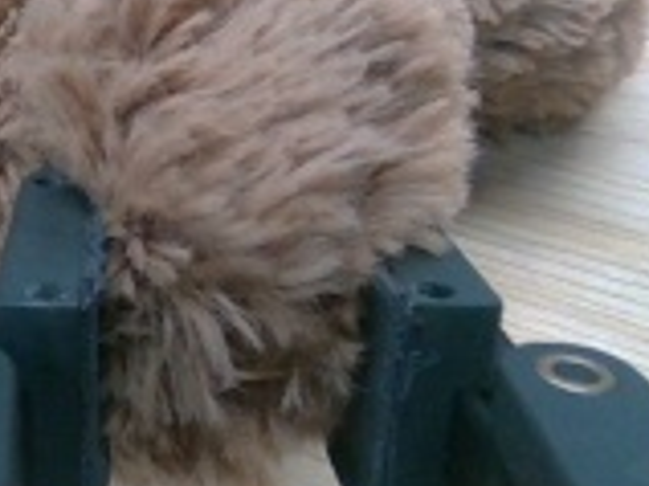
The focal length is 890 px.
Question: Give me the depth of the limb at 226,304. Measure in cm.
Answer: About 8.6 centimetres.

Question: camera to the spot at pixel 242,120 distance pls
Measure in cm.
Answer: The spot at pixel 242,120 sits about 8.7 centimetres away.

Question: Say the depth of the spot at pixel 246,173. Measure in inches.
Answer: Estimated at 3.4 inches.

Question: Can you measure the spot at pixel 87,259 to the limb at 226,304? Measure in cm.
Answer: Approximately 1.4 centimetres.

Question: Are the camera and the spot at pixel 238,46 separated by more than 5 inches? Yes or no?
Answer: no

